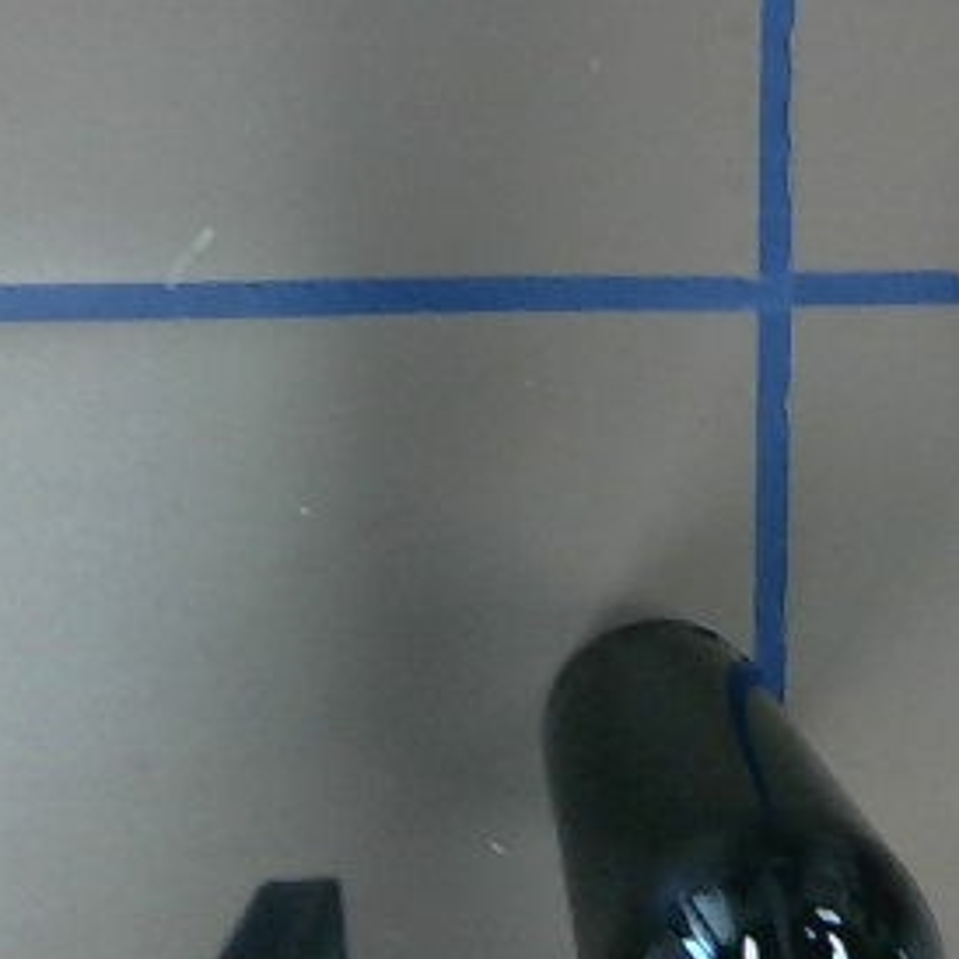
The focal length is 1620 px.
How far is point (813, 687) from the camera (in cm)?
47.3
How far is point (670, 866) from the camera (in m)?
0.313
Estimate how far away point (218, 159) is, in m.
0.426
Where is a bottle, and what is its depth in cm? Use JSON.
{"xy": [757, 953], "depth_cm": 29.3}
